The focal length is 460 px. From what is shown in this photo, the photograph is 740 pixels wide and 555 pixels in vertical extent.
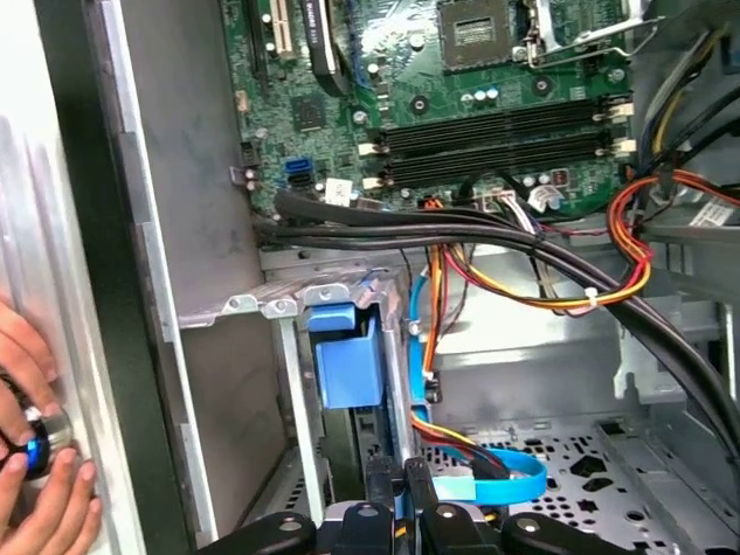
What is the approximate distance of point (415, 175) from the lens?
0.292 meters

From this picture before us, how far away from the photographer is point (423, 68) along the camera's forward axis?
290mm

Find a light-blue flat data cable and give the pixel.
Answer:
[526, 490]

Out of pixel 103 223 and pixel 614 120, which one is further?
pixel 614 120

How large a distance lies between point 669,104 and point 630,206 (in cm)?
6.0

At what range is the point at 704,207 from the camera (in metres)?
0.244

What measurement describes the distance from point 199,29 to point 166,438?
0.232m

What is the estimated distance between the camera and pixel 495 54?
282 mm

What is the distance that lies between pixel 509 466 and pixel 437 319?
8.4 cm

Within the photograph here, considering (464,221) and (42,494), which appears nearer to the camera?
(464,221)

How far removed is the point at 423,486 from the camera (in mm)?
131

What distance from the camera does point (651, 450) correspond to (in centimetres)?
28.5

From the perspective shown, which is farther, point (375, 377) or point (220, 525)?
point (220, 525)

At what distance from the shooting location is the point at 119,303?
0.163 metres

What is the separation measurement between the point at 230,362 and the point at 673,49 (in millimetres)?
323

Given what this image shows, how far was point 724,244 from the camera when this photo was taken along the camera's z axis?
20.5cm

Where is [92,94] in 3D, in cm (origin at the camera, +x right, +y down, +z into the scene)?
(-9.4, -6.2, 15.5)

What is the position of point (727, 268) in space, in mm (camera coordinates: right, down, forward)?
(159, -4, 204)
